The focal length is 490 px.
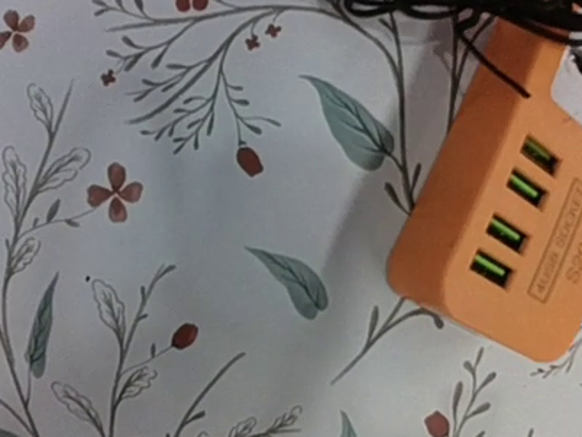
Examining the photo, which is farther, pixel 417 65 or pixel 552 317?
pixel 417 65

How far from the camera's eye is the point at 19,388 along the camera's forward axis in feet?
0.39

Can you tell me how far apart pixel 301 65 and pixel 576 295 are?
0.10 metres

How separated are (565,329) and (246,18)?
0.392ft

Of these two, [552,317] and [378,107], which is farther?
[378,107]

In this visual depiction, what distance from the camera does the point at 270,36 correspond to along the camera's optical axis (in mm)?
128

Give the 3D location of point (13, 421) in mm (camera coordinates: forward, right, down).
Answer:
(119, -81, 57)

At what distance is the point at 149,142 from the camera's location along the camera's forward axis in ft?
0.41

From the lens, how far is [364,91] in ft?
0.44

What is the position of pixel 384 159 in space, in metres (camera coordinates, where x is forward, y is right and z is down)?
(0.135, 0.026, -0.016)

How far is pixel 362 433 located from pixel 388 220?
6.5cm

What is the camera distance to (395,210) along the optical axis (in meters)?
0.14

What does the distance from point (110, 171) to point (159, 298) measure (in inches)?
1.41

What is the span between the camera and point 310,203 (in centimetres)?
13.2

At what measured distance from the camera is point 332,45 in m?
0.13

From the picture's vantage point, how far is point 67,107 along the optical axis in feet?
0.39

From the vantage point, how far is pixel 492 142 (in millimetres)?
112

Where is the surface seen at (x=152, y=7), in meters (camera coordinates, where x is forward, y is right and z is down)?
(0.122, -0.037, -0.057)

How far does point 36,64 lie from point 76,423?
0.326 ft

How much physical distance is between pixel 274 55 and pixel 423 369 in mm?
101
